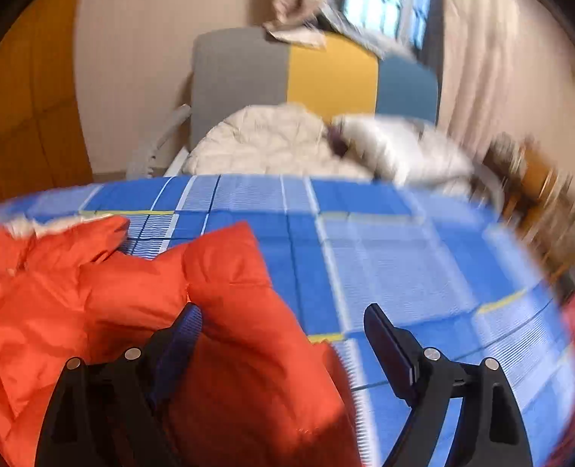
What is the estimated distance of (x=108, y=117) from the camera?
3.330 ft

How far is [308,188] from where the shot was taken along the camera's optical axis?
0.347m

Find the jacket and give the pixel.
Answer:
(132, 295)

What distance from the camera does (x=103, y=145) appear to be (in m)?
1.138

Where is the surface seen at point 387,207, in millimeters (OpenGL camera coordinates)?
(156, 42, -340)

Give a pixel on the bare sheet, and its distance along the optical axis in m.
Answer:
[398,250], 0.272 m

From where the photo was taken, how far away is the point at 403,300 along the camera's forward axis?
0.217 metres

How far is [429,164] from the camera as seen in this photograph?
0.614 meters

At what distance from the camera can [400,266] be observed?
25.2 cm

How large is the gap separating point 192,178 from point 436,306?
0.380 metres

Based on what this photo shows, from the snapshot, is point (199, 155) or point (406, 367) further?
point (199, 155)

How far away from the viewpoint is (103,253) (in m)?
0.158

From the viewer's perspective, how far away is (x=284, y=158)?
26.97 inches

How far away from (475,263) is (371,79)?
885mm

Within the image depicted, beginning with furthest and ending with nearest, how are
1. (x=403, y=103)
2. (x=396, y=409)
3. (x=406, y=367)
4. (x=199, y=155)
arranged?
(x=403, y=103), (x=199, y=155), (x=396, y=409), (x=406, y=367)

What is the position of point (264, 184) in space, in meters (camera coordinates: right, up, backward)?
(-0.034, 0.073, -0.343)

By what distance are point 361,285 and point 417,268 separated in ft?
0.294

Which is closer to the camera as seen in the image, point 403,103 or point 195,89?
point 195,89

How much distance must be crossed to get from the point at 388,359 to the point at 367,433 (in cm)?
10.9
